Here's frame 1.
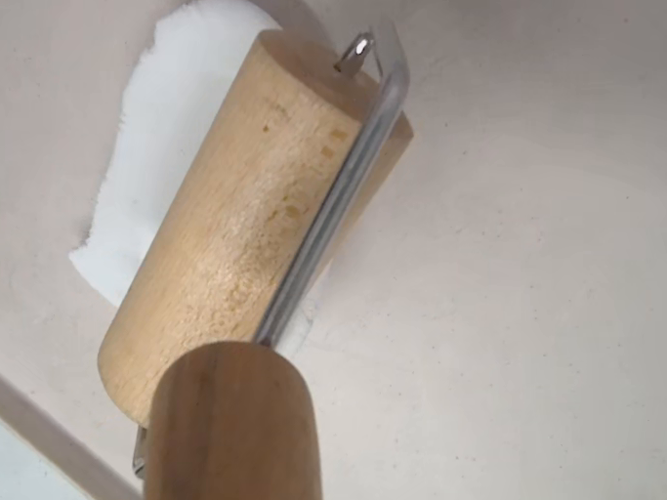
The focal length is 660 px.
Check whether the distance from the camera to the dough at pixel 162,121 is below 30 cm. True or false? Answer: True
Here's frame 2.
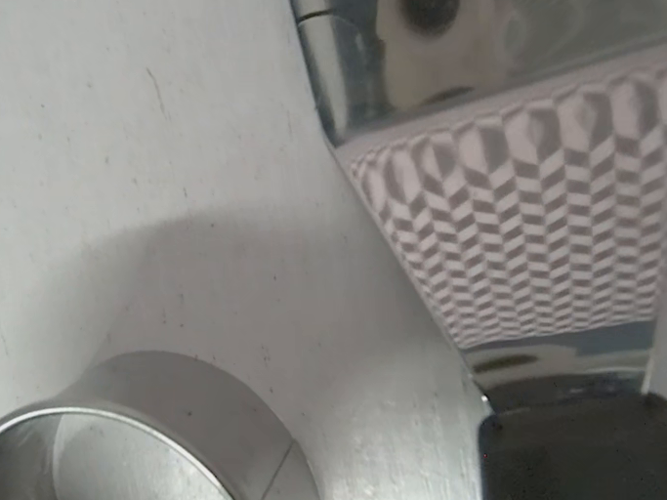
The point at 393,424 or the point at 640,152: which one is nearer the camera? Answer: The point at 640,152, by the look of it.
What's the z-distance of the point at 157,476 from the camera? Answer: Looks like 13.4 cm.
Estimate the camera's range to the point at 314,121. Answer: 12.3 cm, roughly.
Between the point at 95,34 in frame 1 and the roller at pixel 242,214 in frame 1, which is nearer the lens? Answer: The roller at pixel 242,214 in frame 1, I think.
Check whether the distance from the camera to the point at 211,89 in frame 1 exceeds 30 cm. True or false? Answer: False
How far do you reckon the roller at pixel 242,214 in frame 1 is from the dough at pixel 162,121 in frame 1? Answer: That's roughly 8.5 cm.
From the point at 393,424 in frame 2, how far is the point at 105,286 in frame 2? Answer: Straight line: 6.3 cm.
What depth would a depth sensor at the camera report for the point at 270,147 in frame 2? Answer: 12.4 cm.
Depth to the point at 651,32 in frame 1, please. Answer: Maybe 20.4 cm.
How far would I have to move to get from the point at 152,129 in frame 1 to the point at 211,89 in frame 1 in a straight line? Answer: approx 2.4 cm
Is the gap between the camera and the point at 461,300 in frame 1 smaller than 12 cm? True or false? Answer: False
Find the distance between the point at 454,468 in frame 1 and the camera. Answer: It's roughly 24.2 cm from the lens.
